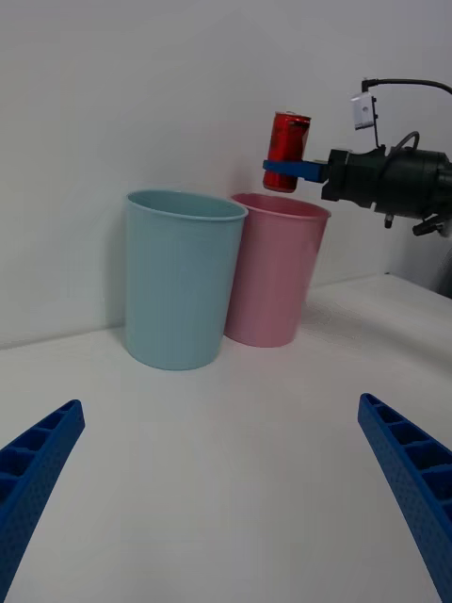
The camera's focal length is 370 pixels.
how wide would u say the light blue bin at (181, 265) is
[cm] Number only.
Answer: 13.2
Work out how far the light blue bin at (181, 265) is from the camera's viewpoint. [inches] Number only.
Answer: 16.7
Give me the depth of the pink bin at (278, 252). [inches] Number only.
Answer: 20.0
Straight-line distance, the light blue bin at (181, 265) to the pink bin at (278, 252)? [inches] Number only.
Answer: 6.0
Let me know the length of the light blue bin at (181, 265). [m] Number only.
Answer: 0.253
